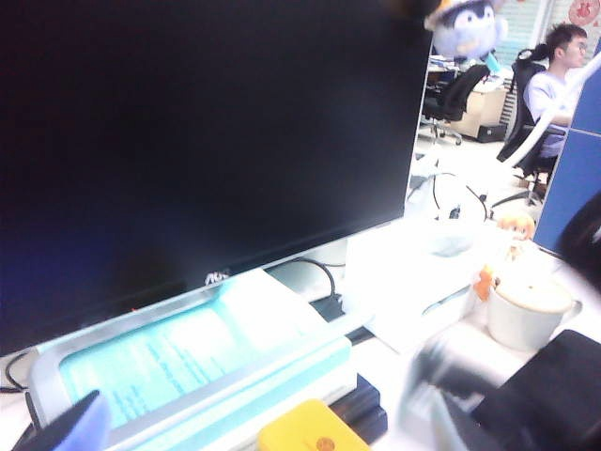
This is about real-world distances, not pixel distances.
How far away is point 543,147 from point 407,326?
2.319 metres

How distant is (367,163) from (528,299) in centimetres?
30.2

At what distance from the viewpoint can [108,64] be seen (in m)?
0.260

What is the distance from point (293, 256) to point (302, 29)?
0.679 ft

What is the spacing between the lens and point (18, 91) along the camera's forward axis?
23.5cm

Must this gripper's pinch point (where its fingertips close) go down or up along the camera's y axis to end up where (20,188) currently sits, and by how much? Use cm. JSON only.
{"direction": "up", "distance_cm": 6.1}

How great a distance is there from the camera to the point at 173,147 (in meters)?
0.305

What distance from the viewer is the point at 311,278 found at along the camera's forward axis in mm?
647

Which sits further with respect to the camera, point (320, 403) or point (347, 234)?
point (347, 234)

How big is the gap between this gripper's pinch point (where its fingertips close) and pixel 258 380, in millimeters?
307

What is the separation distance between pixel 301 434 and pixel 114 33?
285 millimetres

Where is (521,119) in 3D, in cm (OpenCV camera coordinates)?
(123.8, -62.1, 249.0)

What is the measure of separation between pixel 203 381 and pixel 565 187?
7.607 ft

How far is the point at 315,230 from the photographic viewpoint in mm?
434

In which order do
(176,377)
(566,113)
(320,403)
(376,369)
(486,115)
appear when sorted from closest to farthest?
(320,403) → (176,377) → (376,369) → (566,113) → (486,115)

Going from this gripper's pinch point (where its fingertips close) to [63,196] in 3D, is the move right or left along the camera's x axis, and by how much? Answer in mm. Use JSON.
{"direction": "left", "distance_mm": 145}

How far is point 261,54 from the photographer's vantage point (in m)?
0.326

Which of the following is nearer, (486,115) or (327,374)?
(327,374)

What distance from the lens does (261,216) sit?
1.252 feet

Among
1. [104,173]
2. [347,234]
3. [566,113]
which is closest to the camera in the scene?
[104,173]

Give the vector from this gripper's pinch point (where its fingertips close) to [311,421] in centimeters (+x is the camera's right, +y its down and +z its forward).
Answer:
(1.1, 10.1, 21.0)

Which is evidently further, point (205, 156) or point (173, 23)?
point (205, 156)

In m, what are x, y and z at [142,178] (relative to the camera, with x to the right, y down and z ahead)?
(-0.116, -0.033, 0.299)

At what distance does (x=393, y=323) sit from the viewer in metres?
0.561

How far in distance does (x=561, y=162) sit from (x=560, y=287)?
1.898 metres

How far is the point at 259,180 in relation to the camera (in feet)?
1.202

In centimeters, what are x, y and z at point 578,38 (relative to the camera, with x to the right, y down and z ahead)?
(148.6, -103.7, 234.2)
